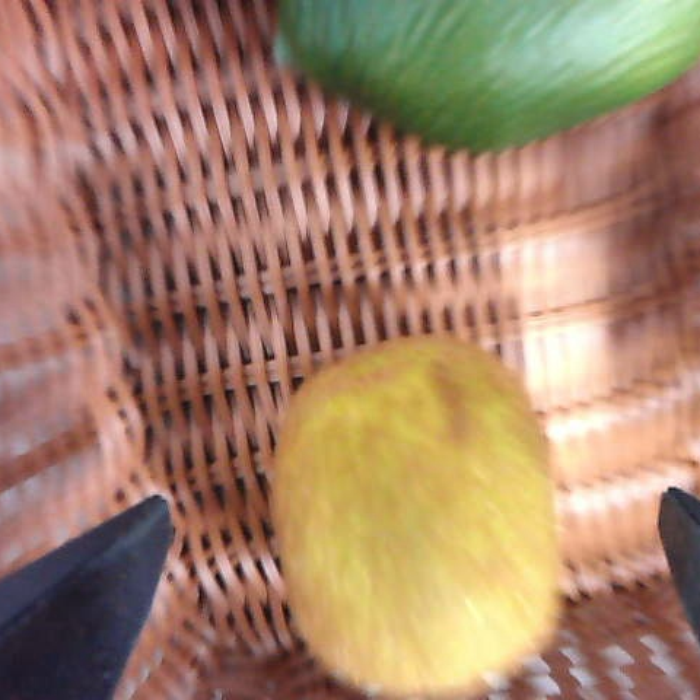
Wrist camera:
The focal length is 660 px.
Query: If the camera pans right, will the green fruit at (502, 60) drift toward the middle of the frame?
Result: yes
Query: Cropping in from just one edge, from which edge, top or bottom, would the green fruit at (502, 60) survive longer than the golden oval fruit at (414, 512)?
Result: bottom
